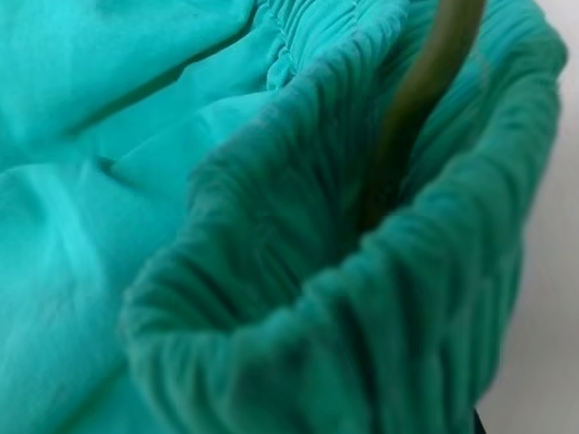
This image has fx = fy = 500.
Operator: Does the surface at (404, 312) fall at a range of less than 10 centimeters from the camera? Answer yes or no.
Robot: Yes
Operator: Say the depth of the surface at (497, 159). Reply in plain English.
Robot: From the lens, the surface at (497, 159) is about 9.7 centimeters away.
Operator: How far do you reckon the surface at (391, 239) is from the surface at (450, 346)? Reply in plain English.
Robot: The 3D distance between the surface at (391, 239) and the surface at (450, 346) comes to 2.3 centimeters.
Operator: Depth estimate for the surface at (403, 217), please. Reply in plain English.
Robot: The surface at (403, 217) lies at roughly 9.4 centimeters from the camera.
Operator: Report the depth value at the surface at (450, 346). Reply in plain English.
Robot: The surface at (450, 346) has a depth from the camera of 9.3 centimeters.
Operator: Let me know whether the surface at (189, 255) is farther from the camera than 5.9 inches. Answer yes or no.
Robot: No
